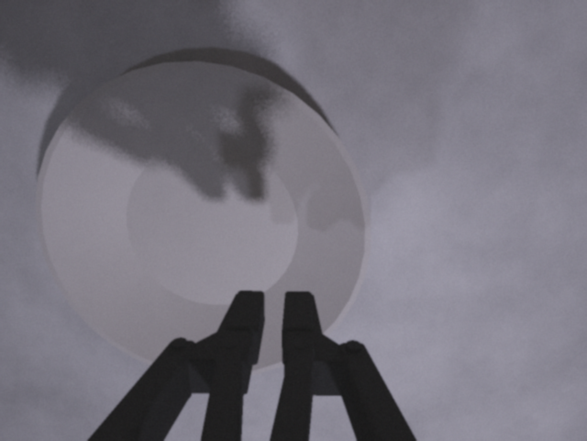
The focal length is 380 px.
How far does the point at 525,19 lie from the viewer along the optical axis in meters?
0.173

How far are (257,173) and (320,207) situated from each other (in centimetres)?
3.7

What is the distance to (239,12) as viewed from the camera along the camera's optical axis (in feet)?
0.575

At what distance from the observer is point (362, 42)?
0.178 m

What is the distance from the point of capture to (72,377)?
0.247 meters

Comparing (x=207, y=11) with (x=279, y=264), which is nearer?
(x=207, y=11)

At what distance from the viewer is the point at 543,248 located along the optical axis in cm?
20.8

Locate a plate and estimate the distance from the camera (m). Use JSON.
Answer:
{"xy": [198, 208], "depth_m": 0.202}

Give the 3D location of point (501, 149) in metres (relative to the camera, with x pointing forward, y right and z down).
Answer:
(0.191, 0.106, -0.036)

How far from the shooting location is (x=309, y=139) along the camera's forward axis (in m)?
0.175

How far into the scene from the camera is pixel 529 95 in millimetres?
183

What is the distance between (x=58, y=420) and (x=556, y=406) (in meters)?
0.332

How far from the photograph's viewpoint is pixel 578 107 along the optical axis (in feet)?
0.603

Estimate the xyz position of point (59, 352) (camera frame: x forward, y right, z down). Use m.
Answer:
(0.241, -0.150, 0.084)

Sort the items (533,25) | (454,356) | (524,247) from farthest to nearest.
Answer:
1. (454,356)
2. (524,247)
3. (533,25)

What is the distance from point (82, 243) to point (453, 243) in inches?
7.92

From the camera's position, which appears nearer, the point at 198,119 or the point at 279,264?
the point at 198,119

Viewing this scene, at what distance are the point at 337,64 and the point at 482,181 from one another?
0.316 ft
